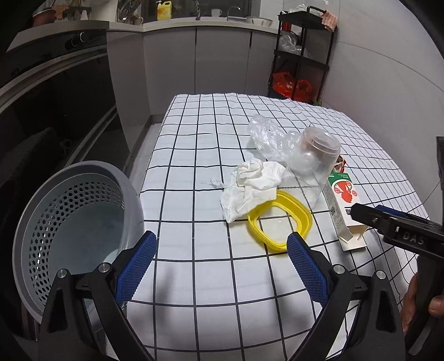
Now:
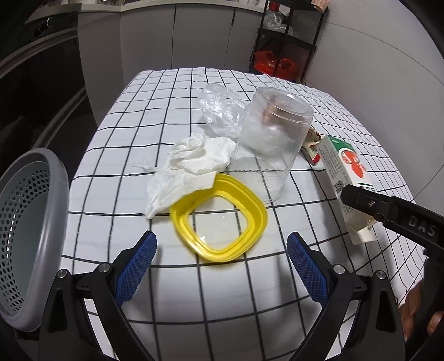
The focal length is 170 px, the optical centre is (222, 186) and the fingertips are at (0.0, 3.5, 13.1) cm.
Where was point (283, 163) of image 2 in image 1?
[315, 181]
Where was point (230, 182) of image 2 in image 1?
[284, 196]
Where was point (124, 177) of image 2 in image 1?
[196, 191]
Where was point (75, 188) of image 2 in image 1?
[149, 199]
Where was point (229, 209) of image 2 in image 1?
[283, 215]
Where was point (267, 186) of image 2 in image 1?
[307, 198]
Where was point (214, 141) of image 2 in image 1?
[266, 165]
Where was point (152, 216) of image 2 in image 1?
[231, 222]
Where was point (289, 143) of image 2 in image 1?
[320, 165]
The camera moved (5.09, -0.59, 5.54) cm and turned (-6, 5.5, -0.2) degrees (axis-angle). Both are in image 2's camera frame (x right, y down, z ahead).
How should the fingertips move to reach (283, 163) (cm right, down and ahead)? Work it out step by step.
Match in image 1: (315, 181)
Lens distortion: too large to triangulate
Depth by eye ~ 13.4 cm
Right of the camera ~ 5.1 cm
Down from the camera ~ -1.8 cm
From the fingertips = (right, down, depth) - fingertips = (5.1, -1.8, 13.4) - (0.0, 3.5, 13.1) = (5.1, -5.3, 0.3) cm
Between the fingers? no
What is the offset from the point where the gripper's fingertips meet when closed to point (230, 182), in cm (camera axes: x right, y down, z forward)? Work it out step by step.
Match in image 1: (284, 196)
Lens distortion: too large to triangulate
Depth by eye ~ 16.0 cm
Right of the camera = (x - centre x) * depth / focal length = (230 - 222) * 16.0 / 170 = 0.8 cm
Down from the camera = (y - centre y) * depth / focal length = (182 - 186) * 16.0 / 170 = -0.4 cm
From the fingertips = (right, down, depth) - fingertips = (0.8, -0.4, 16.0) - (0.0, 3.5, 13.1) = (0.8, -3.9, 2.9) cm
Between the fingers? no
